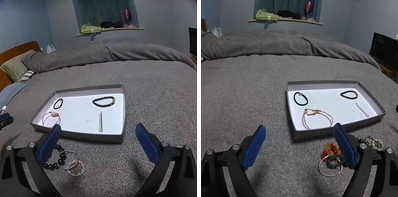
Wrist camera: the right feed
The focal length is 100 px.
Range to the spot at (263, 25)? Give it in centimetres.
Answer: about 163.4 cm
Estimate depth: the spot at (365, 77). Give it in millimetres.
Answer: about 528 mm
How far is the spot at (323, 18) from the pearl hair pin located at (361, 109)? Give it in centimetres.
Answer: about 241.9 cm
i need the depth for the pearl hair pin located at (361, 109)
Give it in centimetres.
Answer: about 29.6 cm
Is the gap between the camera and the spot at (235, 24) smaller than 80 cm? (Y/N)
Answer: N
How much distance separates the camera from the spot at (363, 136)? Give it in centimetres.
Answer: about 21.8 cm
